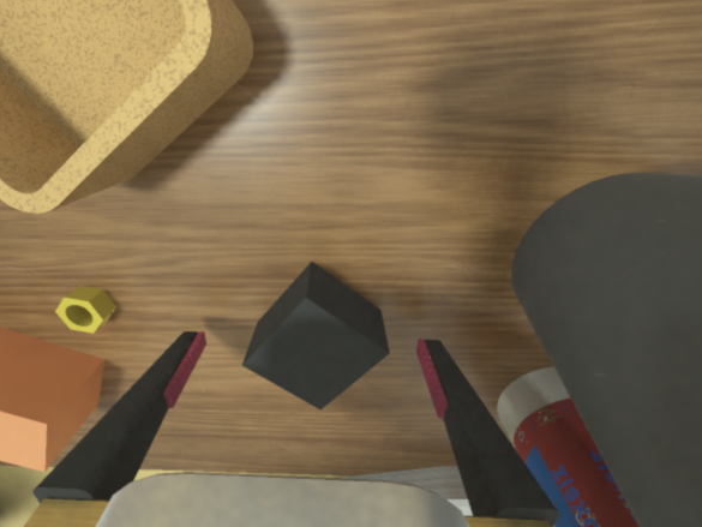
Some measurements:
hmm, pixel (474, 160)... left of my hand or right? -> From what I can see, right.
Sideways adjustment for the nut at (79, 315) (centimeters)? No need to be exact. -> Close to 10 cm to the left.
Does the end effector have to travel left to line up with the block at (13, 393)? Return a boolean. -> True
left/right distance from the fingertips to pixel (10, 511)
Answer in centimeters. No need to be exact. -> 21 cm to the left or so.
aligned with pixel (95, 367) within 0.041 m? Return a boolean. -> False
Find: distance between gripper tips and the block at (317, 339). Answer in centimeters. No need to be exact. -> Close to 2 cm.
